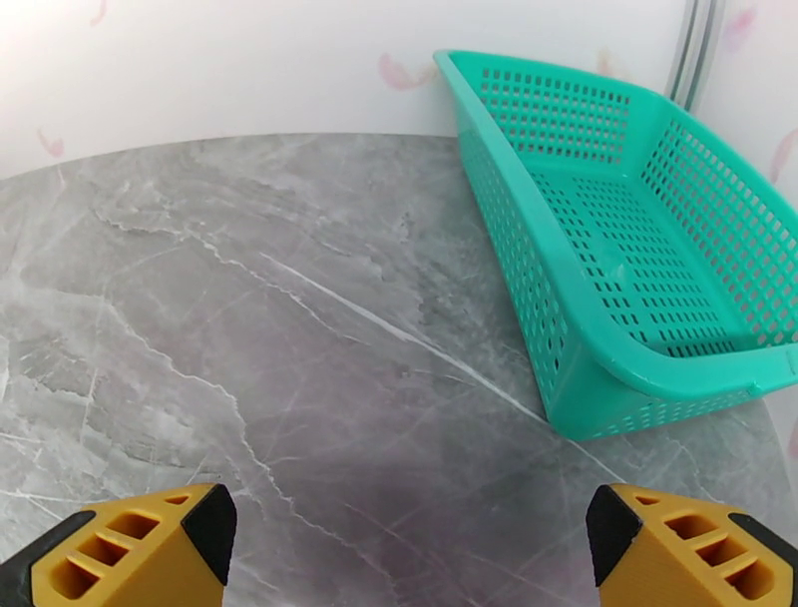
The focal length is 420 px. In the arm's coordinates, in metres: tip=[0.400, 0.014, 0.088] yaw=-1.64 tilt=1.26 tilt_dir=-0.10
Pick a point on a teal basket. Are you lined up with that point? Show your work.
Teal basket: at (646, 252)
Spot straight below the gripper: (400, 566)
Gap right in the image ≈ 0.201 m
Gap up in the image ≈ 0.219 m
Image right, in the arm's axes = (cos(yaw), sin(yaw)) = (cos(-1.64), sin(-1.64)) = (-0.069, -0.998)
Image up, in the arm's axes = (-sin(yaw), cos(yaw)) = (0.998, -0.069)
Move = gap right · image right + gap up · image up = 0.201 · (-0.069, -0.998) + 0.219 · (0.998, -0.069) = (0.205, -0.216) m
Goal = tip + move = (0.400, 0.014) + (0.205, -0.216) = (0.605, -0.202) m
Distance to move = √(0.205² + (-0.216)²) = 0.298 m
Lined up (within 0.02 m)? 0.298 ≥ 0.02, so no
